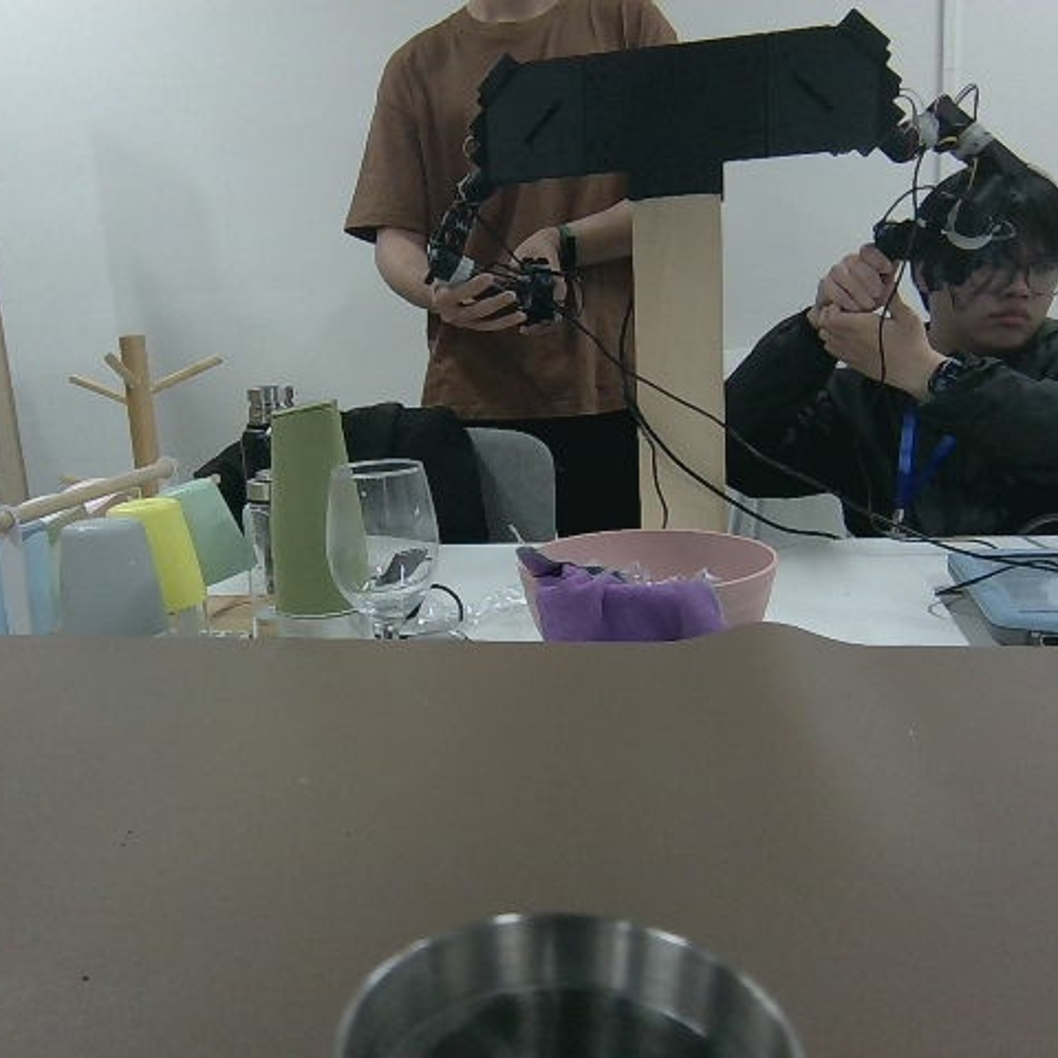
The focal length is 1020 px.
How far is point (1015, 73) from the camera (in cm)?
216.4
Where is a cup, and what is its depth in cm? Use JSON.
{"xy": [113, 596], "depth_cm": 71.9}
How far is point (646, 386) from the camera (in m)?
1.133
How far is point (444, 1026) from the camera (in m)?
0.279
